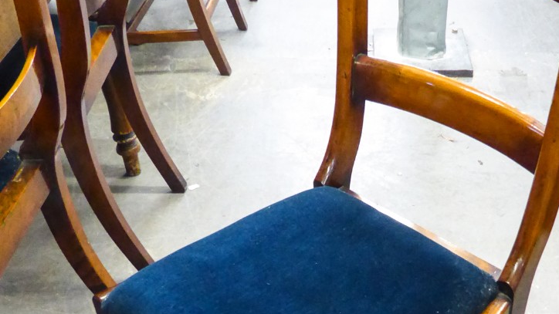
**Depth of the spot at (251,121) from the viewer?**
2.05 m

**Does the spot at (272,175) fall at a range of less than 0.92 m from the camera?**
No

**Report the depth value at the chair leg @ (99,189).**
1.40 m

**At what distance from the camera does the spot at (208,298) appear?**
0.96 m

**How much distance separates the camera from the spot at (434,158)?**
1.93 m

